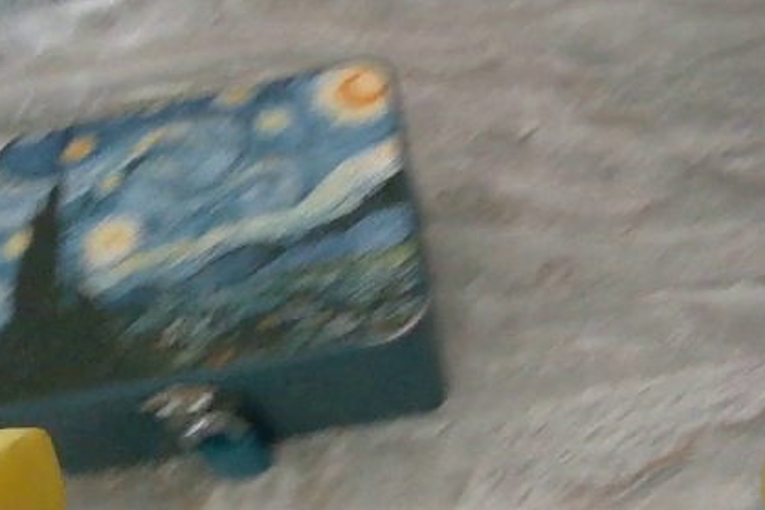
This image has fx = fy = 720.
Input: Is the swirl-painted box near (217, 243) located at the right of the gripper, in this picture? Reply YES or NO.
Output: NO
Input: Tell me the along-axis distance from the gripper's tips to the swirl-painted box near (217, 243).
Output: approx. 15.5 cm
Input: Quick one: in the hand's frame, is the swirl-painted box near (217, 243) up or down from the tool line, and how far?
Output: 5.5 cm down
